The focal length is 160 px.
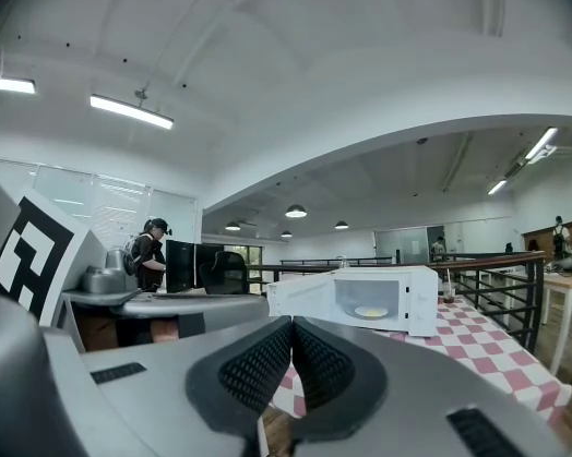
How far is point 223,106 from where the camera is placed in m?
2.65

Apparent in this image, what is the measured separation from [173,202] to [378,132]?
3545 millimetres

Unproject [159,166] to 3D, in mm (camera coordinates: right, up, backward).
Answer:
(-2516, 1267, -2778)

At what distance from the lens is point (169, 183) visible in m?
2.91

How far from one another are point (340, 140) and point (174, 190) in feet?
10.29

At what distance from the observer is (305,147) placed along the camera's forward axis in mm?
1857

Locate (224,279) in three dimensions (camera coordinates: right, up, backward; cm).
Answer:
(-55.4, -45.2, -138.3)

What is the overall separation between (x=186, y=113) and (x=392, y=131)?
11.511ft

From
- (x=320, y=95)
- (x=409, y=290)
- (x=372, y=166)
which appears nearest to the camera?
(x=409, y=290)

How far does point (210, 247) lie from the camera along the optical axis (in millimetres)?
1746

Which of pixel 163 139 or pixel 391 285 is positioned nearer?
pixel 391 285

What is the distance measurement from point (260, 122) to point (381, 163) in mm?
3080

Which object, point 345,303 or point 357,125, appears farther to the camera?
point 357,125

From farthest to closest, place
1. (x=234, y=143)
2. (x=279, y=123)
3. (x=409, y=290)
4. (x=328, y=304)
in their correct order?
(x=234, y=143), (x=279, y=123), (x=328, y=304), (x=409, y=290)

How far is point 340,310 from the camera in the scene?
730 millimetres

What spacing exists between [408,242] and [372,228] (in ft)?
4.54

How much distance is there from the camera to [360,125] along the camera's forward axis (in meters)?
1.44

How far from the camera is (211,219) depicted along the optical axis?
5559 mm

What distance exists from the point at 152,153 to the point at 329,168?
4.09 meters

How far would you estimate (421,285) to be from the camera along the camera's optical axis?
454 millimetres

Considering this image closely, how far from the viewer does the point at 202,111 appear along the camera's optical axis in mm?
2674

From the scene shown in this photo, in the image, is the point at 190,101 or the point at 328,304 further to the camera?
the point at 190,101

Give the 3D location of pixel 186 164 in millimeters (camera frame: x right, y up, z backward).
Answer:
(-2156, 1407, -3182)
